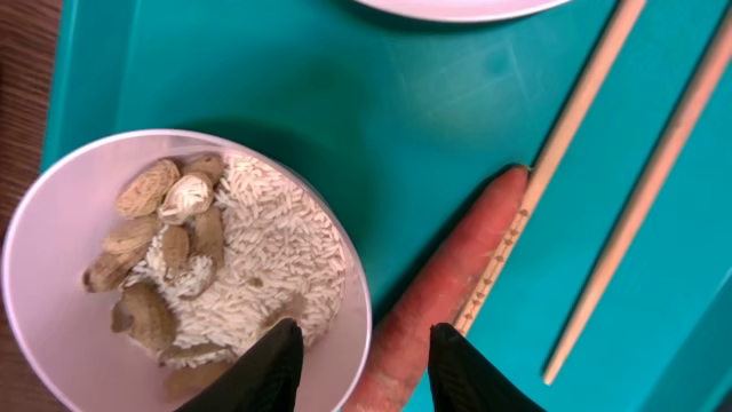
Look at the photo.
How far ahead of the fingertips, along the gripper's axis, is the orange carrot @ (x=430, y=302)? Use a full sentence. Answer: Measured along the approach axis, the fingertips are short of the orange carrot @ (x=430, y=302) by 1.7 in.
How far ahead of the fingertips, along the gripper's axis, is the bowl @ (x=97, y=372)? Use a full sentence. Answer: Measured along the approach axis, the fingertips are short of the bowl @ (x=97, y=372) by 1.0 in.
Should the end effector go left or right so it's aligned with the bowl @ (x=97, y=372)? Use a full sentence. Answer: In this image, the bowl @ (x=97, y=372) sits on the gripper's left.
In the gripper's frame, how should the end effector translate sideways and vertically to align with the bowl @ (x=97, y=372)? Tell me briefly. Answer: You'd move 3.9 in left and 1.7 in down.
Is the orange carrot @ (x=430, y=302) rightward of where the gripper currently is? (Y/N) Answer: Y
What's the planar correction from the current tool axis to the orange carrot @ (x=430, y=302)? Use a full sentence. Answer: It's 1.0 in right and 1.0 in down in the gripper's frame.
